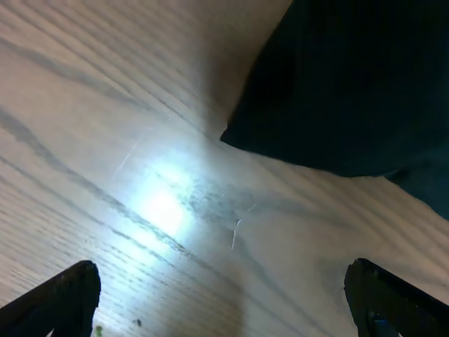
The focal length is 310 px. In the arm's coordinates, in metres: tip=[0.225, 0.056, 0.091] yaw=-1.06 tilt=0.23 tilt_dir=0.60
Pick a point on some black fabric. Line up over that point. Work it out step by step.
Black fabric: at (382, 95)
Spot straight below the gripper: (224, 184)
Offset right in the image: about 0.091 m
Offset up in the image: about 0.059 m
Image right, in the arm's axes = (cos(yaw), sin(yaw)) = (cos(-1.06), sin(-1.06)) = (0.489, -0.872)
Image up, in the arm's axes = (-sin(yaw), cos(yaw)) = (0.872, 0.489)
Move = offset right * image right + offset up * image up = 0.091 * (0.489, -0.872) + 0.059 * (0.872, 0.489) = (0.096, -0.051) m
New position = tip + move = (0.225, 0.056) + (0.096, -0.051) = (0.321, 0.005) m
Distance to move = sqrt(0.096^2 + (-0.051)^2) = 0.109 m
Already lined up (within 0.02 m)? 0.109 >= 0.02, so no
